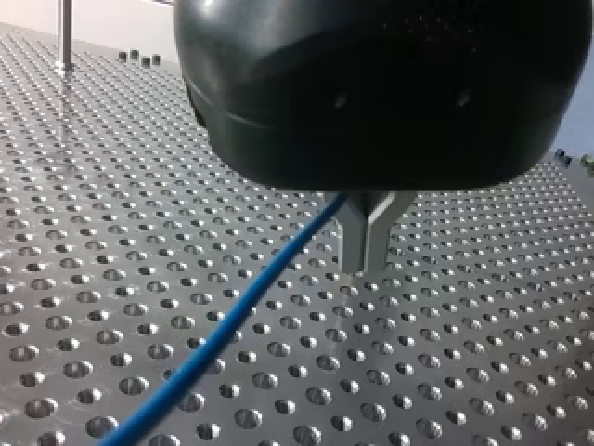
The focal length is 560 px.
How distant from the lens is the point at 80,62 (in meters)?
0.628

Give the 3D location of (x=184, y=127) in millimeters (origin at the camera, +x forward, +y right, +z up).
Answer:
(479, -94, 80)

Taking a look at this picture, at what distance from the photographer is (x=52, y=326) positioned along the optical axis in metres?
0.215

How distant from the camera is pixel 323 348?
0.228 m

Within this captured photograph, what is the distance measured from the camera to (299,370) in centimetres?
21.5

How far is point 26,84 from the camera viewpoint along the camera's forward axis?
0.511m

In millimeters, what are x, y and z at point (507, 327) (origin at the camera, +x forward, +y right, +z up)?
(268, 102, -51)

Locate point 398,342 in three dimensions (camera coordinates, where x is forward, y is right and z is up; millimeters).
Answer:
(241, 44, -52)

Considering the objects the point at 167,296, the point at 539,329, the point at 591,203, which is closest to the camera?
the point at 167,296

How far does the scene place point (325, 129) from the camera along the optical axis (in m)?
0.093

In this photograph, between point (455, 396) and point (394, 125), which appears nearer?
point (394, 125)

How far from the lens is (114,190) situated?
336 mm

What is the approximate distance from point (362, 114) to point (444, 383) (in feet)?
0.523

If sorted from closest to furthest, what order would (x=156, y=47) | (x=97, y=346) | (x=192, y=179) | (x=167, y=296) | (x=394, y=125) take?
(x=394, y=125), (x=97, y=346), (x=167, y=296), (x=192, y=179), (x=156, y=47)

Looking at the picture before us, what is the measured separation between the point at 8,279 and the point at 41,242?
34 millimetres

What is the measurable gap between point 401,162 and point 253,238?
21.7 centimetres

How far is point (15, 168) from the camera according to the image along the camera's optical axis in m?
0.341

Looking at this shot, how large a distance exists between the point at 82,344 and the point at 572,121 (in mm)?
878

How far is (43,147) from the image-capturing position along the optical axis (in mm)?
377

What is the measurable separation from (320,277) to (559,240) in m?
0.209

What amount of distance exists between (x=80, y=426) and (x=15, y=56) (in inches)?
20.94

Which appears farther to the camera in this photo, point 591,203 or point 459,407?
point 591,203

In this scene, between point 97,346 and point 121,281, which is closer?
point 97,346
